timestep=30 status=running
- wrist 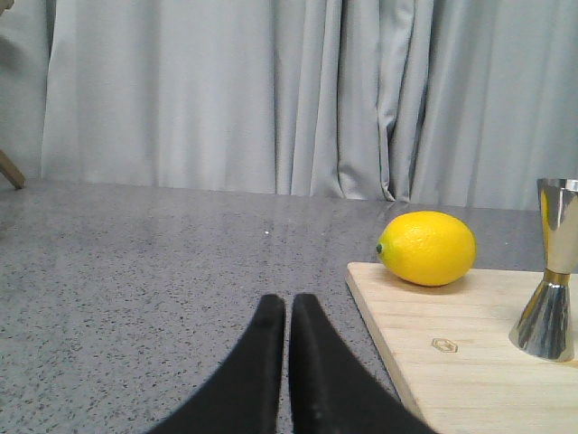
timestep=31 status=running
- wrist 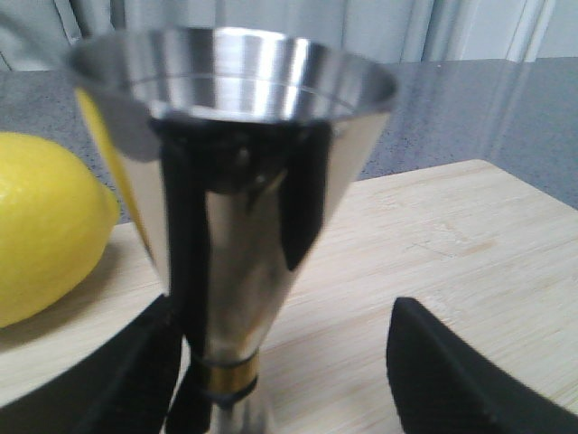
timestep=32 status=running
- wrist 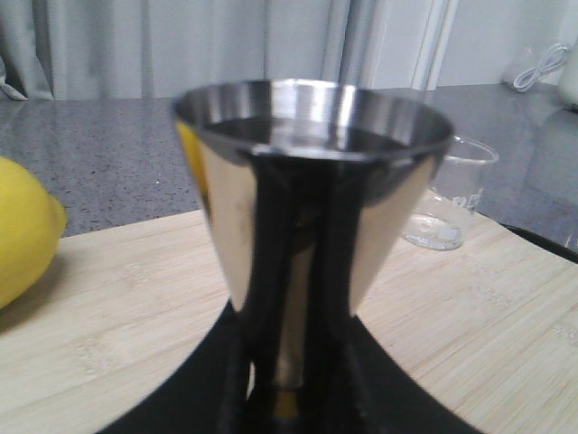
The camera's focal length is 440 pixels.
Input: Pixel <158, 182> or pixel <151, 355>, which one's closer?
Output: pixel <151, 355>
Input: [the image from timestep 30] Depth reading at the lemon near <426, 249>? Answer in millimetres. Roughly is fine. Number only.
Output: 366
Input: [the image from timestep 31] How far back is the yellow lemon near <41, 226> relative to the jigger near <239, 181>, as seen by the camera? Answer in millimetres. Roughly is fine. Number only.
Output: 89
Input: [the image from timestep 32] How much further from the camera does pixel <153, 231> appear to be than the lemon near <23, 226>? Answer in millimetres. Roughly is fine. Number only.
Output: 91
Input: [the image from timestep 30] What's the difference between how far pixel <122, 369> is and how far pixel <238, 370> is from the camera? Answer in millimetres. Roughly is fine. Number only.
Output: 208
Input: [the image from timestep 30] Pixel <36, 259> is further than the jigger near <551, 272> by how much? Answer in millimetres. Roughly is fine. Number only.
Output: 131
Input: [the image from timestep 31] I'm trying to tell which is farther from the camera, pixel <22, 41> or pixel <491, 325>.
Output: pixel <22, 41>
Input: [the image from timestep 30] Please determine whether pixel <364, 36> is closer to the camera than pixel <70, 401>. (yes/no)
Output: No
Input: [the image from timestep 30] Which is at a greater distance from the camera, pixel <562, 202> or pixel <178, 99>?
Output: pixel <178, 99>
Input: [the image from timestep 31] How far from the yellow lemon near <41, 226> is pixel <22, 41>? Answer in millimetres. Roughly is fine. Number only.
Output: 401
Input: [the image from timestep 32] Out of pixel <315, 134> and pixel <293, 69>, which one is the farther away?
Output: pixel <293, 69>
